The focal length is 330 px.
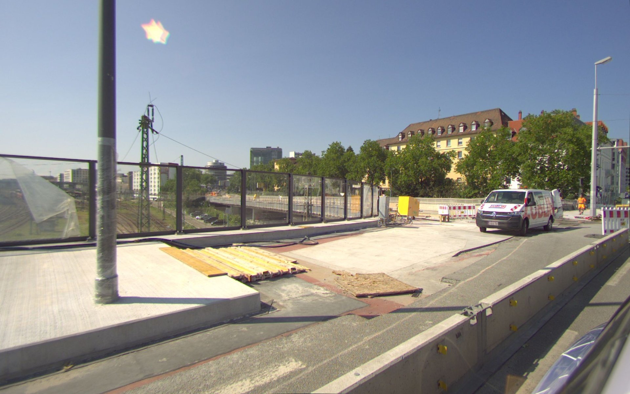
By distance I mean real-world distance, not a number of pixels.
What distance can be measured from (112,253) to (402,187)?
7288 cm

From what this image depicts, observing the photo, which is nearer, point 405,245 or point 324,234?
point 405,245

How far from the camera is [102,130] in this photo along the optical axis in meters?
3.73

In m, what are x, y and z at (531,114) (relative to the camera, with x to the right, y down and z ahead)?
(38.77, -13.37, 57.31)

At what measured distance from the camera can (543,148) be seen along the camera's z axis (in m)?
54.3

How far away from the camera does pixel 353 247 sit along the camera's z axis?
920 centimetres

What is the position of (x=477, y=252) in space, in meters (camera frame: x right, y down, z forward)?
(4.71, 1.60, 9.17)

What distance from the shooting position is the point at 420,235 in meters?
12.3

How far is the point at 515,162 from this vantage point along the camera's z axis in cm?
5822

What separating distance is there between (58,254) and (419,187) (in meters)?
74.7

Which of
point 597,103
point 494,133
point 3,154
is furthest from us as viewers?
point 494,133

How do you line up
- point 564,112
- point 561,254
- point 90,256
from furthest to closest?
1. point 564,112
2. point 561,254
3. point 90,256

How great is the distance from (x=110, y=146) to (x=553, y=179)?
69376 mm

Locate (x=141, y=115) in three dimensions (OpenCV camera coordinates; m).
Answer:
(-9.96, -4.44, 19.22)

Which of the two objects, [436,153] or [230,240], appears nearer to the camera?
[230,240]

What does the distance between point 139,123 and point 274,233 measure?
13.1 m

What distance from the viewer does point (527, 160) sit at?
55.2 m

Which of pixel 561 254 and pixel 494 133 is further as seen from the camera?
pixel 494 133

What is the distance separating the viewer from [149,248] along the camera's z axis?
22.9ft

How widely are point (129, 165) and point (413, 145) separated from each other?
248ft

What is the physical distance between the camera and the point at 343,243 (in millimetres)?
9904

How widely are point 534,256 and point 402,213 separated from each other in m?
10.2

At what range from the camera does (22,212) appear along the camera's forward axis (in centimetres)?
680
